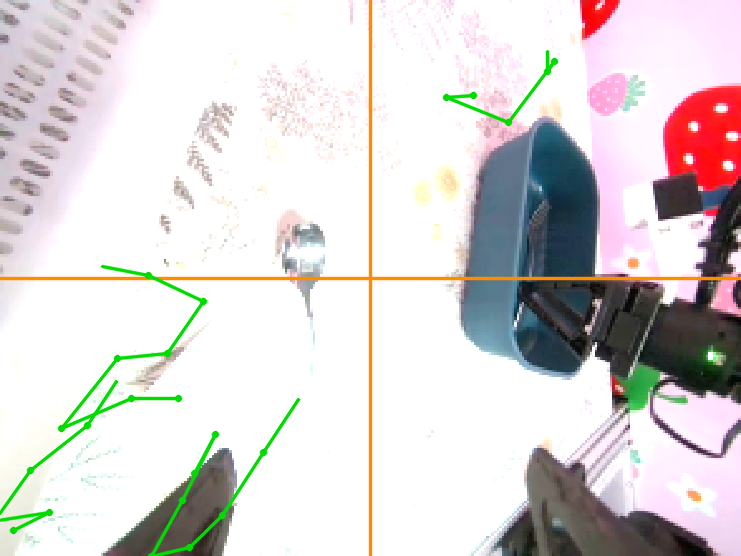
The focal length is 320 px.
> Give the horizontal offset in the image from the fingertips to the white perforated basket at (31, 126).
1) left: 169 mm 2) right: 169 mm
1
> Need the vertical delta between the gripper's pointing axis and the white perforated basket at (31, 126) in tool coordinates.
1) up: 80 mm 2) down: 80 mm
1
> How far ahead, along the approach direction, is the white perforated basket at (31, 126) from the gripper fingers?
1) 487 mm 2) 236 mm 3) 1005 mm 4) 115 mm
4
